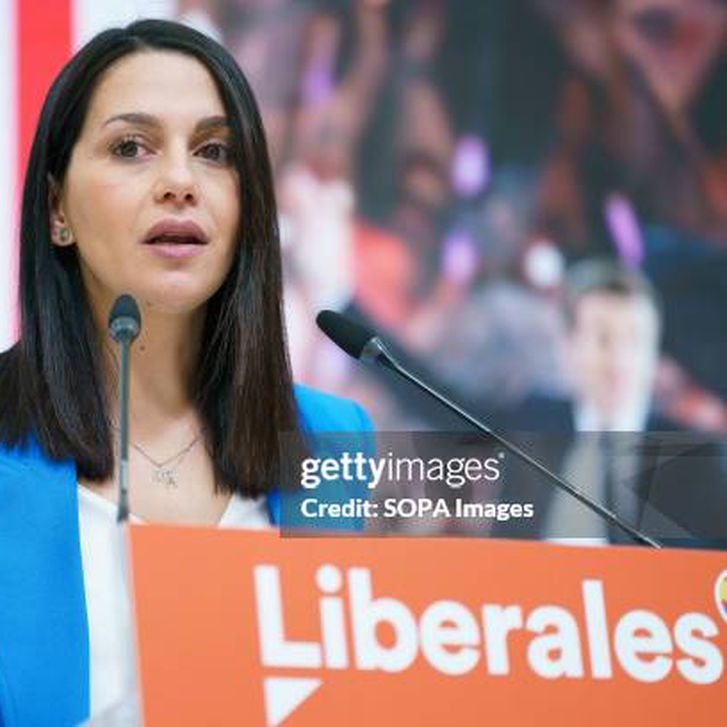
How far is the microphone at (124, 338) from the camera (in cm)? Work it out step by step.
Edges: (124, 294), (124, 523)
Actual size across the line of sight ~ 14.5 cm
Size in pixels = 523 - 294 = 229 px
Focal length ~ 5610 px
Distance = focal length * actual size / size in pixels = 5610 * 14.5 / 229 = 355.2 cm
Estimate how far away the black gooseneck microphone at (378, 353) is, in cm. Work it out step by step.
Edges: (316, 314), (662, 544)
Actual size across the line of sight ~ 26.9 cm
Size in pixels = sqrt((662 - 316)**2 + (544 - 314)**2) = 415 px
Distance = focal length * actual size / size in pixels = 5610 * 26.9 / 415 = 363.6 cm
